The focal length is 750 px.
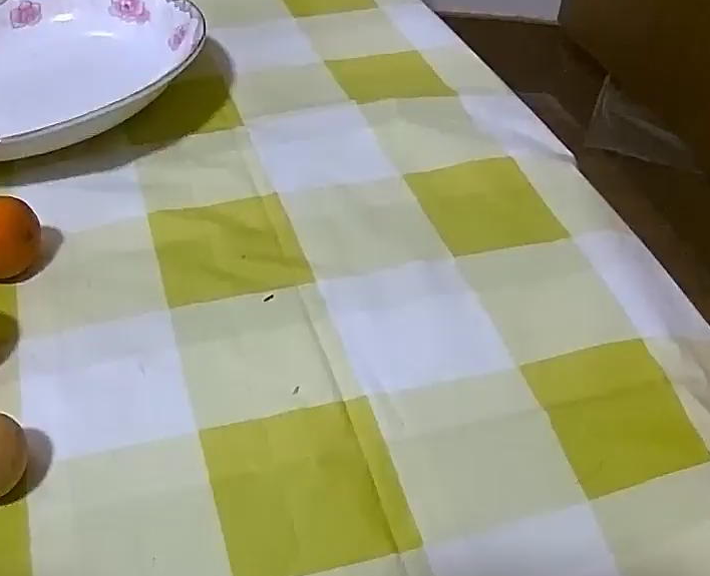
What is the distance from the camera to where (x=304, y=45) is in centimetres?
42.3

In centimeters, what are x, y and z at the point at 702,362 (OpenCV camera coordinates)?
(14.1, 2.2, 27.8)

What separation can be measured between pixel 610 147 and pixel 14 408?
872 mm

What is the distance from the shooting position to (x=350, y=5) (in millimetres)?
460

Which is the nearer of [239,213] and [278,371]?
[278,371]

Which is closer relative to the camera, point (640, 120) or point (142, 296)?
point (142, 296)

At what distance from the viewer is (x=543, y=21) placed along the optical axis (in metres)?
1.009

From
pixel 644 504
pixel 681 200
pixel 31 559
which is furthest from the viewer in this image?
pixel 681 200

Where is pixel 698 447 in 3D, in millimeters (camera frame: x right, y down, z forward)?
(123, 49, 241)

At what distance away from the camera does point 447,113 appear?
0.374m

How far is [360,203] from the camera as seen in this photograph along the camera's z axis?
0.319 metres

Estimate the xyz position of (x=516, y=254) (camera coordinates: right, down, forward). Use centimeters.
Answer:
(6.6, -1.5, 30.2)

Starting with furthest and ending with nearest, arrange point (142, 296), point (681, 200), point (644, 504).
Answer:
1. point (681, 200)
2. point (142, 296)
3. point (644, 504)

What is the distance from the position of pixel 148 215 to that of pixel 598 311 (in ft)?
0.607

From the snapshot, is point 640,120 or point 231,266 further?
point 640,120

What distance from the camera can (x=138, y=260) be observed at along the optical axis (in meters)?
0.285

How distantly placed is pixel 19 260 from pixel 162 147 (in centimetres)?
10.1

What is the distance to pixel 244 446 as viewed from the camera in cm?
22.7

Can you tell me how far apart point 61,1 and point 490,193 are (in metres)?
0.280

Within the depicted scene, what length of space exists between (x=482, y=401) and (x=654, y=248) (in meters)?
0.659

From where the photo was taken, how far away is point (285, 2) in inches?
18.12

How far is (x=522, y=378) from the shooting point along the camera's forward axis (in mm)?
256

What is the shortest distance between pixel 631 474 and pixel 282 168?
0.642 feet
